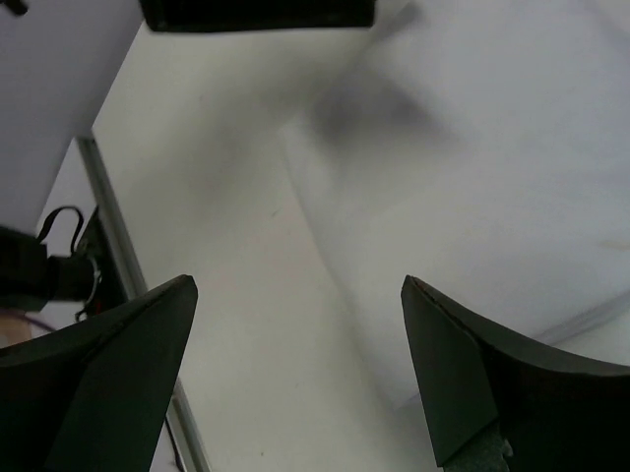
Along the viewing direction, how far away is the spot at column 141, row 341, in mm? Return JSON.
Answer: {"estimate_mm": 102}
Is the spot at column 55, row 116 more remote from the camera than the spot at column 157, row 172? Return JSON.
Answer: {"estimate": true}
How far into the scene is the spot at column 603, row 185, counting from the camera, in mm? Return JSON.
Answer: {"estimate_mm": 193}
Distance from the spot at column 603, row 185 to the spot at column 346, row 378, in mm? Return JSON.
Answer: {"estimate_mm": 194}
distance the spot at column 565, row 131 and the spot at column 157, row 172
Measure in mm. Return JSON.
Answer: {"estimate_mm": 440}
